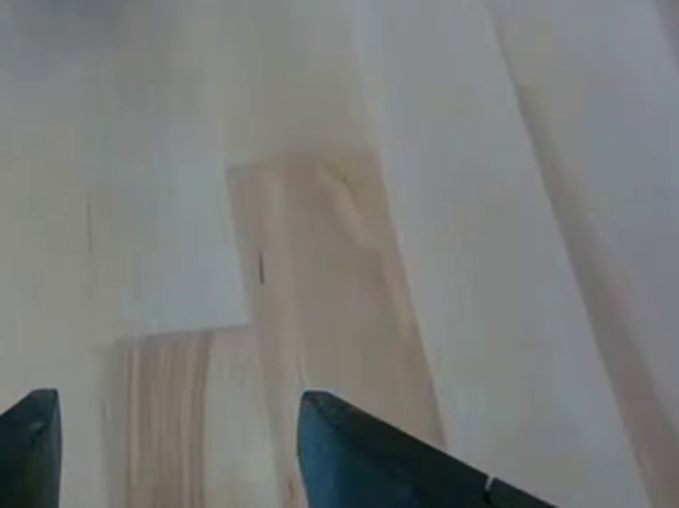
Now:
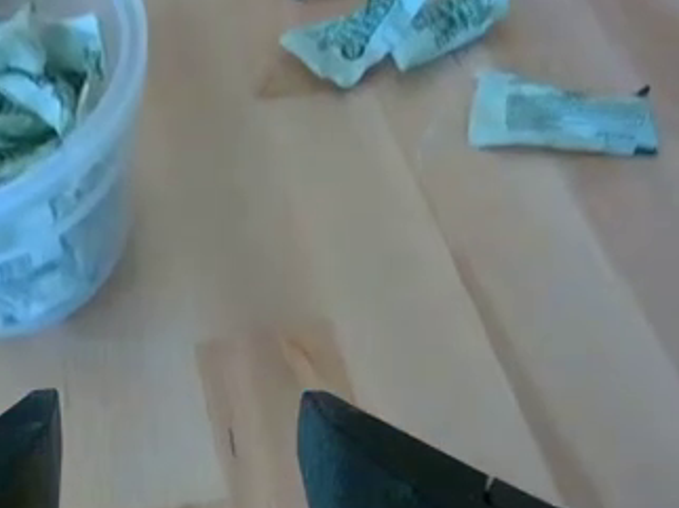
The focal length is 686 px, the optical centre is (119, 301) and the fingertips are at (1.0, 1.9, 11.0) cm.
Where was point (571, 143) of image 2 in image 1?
out of view
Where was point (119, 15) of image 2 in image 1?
out of view
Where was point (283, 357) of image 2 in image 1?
[319, 181]
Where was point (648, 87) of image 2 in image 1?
out of view
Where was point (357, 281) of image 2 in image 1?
[408, 110]
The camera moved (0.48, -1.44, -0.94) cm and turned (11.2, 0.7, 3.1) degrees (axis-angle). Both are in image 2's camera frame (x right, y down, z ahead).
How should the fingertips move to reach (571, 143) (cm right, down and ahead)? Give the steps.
Same point in image 1: out of view, so can't triangulate
Depth ≈ 22.9 cm
Right of the camera ≈ 15.3 cm
Down from the camera ≈ -5.3 cm
Offset = (right, down, depth) - fingertips = (15.3, -5.3, 22.9) - (1.0, 1.9, 11.0) = (14.3, -7.2, 11.9) cm
Would the fingertips close on that exact spot? no
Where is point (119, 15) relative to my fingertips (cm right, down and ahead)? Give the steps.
Same point in image 1: out of view, so can't triangulate
Depth ≈ 16.4 cm
Right of the camera = (x - centre x) * depth / focal length = (119 - 119) * 16.4 / 686 = 0.0 cm
Down from the camera = (y - centre y) * depth / focal length = (15 - 301) * 16.4 / 686 = -6.8 cm
Offset = (right, down, depth) - fingertips = (0.0, -6.8, 16.4) - (1.0, 1.9, 11.0) = (-1.0, -8.7, 5.4) cm
Would the fingertips close on that exact spot? no
